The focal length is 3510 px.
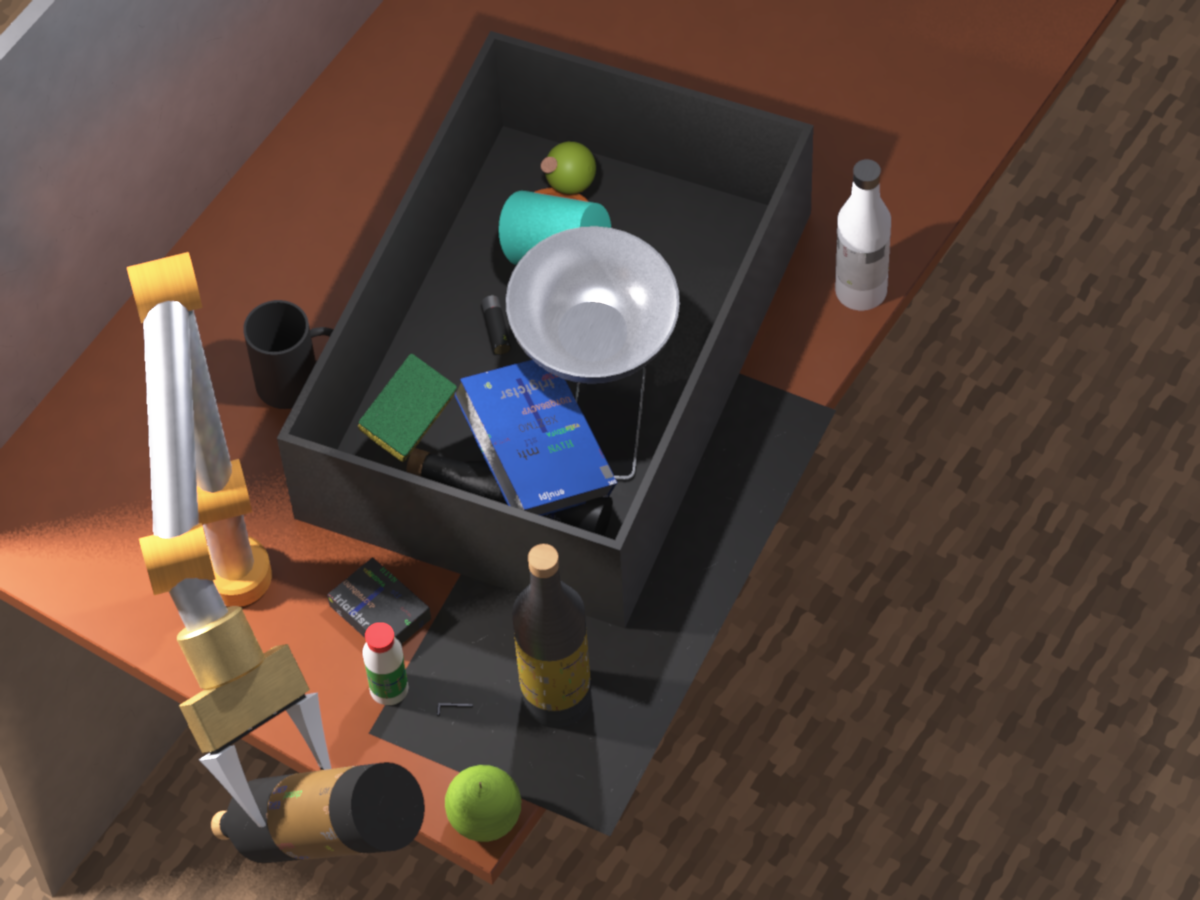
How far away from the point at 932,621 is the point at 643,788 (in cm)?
47.8

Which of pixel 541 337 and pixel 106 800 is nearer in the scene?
pixel 541 337

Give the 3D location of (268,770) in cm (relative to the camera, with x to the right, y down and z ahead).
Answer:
(-45.5, 44.0, 481.4)

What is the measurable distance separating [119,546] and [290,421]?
27.5 centimetres

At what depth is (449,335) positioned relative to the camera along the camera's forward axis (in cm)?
406.4

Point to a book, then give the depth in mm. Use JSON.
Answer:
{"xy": [534, 438], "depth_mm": 3853}

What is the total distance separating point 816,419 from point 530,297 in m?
0.357

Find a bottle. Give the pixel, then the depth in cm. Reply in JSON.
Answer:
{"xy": [327, 814], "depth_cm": 346.6}

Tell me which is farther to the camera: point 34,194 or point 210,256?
point 210,256

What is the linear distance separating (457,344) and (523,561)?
353 millimetres

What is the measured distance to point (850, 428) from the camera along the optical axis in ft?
16.651

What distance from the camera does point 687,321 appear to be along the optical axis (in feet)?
13.329

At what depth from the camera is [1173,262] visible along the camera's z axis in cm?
521.0

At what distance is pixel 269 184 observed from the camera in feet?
13.758

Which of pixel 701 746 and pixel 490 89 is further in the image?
pixel 701 746

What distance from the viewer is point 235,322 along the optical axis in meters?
4.089

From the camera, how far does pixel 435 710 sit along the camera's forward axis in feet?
12.490

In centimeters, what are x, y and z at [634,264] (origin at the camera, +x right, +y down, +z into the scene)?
(3.9, -20.8, 393.5)

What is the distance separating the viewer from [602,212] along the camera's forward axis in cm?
396.8
